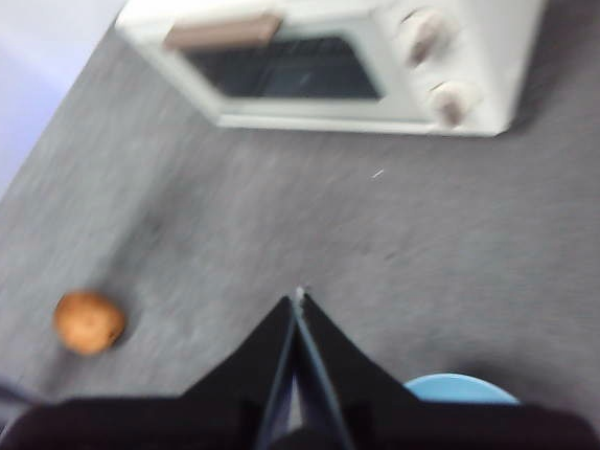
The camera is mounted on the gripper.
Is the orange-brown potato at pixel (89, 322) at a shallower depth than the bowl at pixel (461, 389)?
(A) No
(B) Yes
(A)
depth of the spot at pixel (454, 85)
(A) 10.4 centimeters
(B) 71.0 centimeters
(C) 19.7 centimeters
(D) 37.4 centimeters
(D)
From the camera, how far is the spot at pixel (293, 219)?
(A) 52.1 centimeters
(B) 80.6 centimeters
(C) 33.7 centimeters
(A)
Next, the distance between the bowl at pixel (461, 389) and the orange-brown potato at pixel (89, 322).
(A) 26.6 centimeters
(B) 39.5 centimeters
(B)
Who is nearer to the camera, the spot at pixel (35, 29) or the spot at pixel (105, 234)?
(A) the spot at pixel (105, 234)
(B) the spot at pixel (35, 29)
(A)
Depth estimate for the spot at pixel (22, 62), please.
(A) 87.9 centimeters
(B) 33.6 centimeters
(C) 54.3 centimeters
(A)
